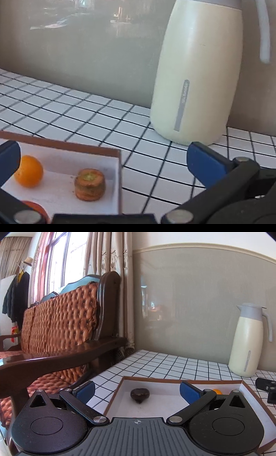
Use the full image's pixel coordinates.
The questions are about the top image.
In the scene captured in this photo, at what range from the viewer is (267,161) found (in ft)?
1.243

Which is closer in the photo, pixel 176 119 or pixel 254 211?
pixel 254 211

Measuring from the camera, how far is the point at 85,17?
524 mm

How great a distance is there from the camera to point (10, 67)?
0.626m

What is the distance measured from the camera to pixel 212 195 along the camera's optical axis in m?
0.072

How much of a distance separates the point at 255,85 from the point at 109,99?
0.967 ft

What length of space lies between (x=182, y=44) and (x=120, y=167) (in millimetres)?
198

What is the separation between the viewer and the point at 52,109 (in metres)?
0.446

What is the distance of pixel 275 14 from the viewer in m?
0.412

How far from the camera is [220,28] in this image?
333mm

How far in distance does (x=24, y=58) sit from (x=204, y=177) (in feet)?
1.991

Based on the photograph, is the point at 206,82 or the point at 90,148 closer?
the point at 90,148

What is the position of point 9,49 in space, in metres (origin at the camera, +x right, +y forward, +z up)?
(-0.339, 0.610, 0.162)

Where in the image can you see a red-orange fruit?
(37, 208)

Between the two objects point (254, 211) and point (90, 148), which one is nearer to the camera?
point (254, 211)

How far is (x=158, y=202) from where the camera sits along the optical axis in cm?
28.1

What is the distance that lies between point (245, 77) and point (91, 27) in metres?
0.337

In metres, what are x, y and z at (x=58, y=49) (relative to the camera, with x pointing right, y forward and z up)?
(-0.185, 0.569, 0.145)
